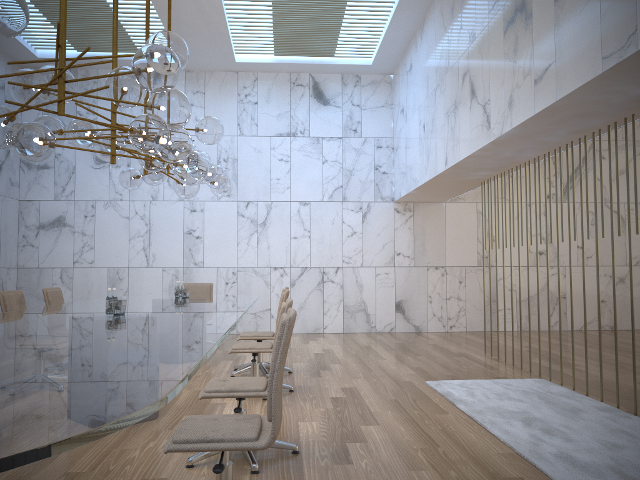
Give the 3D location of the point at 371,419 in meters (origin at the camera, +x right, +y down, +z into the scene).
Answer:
(0.41, 1.43, 4.42)

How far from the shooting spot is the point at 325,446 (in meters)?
3.74

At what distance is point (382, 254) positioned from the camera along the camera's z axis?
1062 centimetres

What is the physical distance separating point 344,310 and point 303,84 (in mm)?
4428

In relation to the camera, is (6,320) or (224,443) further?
(6,320)

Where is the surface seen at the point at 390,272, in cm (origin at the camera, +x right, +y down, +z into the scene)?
(135, 62, 1061)

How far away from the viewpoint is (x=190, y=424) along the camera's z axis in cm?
263

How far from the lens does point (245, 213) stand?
10487mm

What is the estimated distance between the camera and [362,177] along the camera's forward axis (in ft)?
35.0

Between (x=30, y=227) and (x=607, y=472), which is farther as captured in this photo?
(x=30, y=227)

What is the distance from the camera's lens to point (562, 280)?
10824mm

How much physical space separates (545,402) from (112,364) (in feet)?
13.3

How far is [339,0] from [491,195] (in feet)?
11.7

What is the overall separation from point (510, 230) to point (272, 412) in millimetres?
5331

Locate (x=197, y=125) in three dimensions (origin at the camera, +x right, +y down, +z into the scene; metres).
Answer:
(-1.20, -1.12, 5.43)

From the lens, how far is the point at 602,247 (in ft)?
35.8

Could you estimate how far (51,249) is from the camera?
10.2 metres

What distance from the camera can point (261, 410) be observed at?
4.69m

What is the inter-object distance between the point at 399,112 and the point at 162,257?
5157 mm

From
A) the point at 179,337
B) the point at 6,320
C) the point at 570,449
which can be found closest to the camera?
the point at 179,337

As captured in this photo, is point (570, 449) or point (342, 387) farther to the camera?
point (342, 387)

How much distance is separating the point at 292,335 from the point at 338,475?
7.01m

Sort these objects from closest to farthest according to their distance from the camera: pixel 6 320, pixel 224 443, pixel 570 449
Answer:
pixel 224 443
pixel 570 449
pixel 6 320
